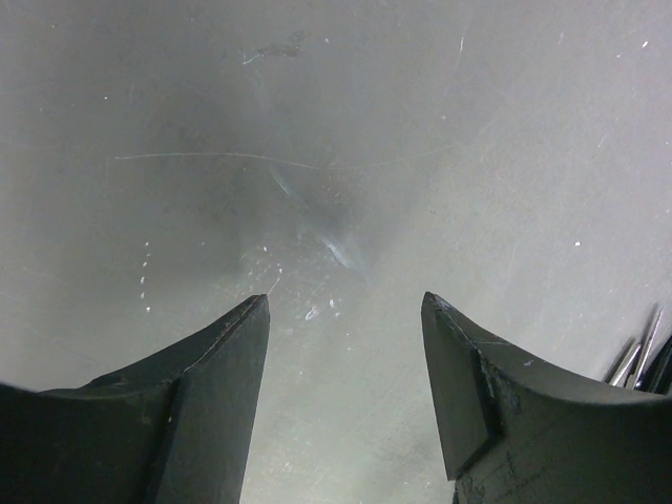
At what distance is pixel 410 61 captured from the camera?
15.6cm

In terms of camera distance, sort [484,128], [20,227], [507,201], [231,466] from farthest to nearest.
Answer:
[507,201], [484,128], [20,227], [231,466]

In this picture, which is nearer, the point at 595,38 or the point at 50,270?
the point at 50,270

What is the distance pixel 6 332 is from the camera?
0.446 feet

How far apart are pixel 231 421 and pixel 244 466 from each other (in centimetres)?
2.3

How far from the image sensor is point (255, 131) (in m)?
0.144

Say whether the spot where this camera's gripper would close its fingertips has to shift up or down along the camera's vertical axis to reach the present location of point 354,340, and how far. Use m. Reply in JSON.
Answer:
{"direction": "down", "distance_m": 0.024}

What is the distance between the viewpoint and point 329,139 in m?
0.156

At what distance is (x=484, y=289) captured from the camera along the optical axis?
224 millimetres

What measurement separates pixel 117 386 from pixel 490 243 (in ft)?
0.611

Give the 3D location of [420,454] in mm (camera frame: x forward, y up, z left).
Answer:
(260, -128, -50)

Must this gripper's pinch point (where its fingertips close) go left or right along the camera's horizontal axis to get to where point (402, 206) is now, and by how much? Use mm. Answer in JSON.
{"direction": "right", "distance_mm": 26}

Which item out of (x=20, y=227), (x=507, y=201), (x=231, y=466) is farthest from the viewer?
(x=507, y=201)

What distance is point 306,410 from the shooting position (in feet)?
0.673

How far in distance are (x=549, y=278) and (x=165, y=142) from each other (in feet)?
0.719

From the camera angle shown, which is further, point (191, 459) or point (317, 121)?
point (317, 121)

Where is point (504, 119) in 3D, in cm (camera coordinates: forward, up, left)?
(18.5, 6.1, -7.4)

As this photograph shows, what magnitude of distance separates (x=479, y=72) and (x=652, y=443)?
16.2 cm

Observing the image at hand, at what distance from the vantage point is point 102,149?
127mm

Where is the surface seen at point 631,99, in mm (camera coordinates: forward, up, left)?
(213, 81, -152)

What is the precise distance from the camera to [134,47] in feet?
0.394

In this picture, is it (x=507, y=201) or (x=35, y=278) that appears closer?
(x=35, y=278)

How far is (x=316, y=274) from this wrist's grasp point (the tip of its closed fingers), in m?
0.031

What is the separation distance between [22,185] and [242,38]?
81mm

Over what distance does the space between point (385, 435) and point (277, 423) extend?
2.83 inches

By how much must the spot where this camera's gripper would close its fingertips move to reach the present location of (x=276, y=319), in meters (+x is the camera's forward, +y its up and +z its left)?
(0.028, -0.010, 0.029)

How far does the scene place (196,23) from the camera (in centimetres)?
12.4
